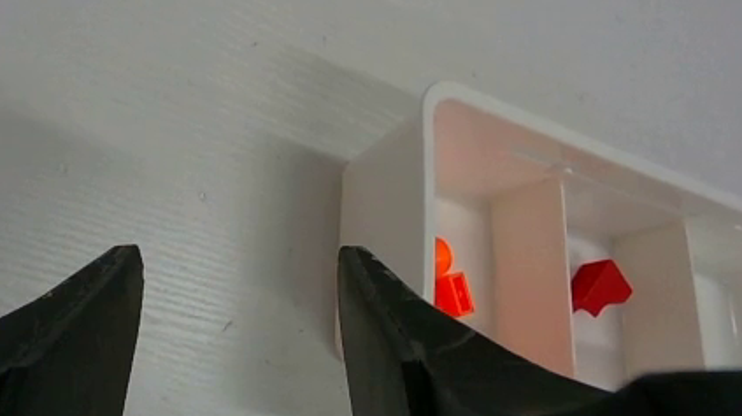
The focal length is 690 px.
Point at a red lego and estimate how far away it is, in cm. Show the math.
Pixel: (600, 285)
Opposite edges: (584, 264), (606, 304)
Apparent size = √((606 - 584)² + (304 - 264)²) = 46 px
Physical size ≈ 2.1 cm
Depth = focal length × physical size / apparent size = 690 × 2.1 / 46 = 31.5 cm
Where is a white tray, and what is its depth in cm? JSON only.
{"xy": [530, 200], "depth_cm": 28.5}
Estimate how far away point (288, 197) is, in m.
0.260
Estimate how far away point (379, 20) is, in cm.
30.9
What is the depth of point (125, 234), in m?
0.224
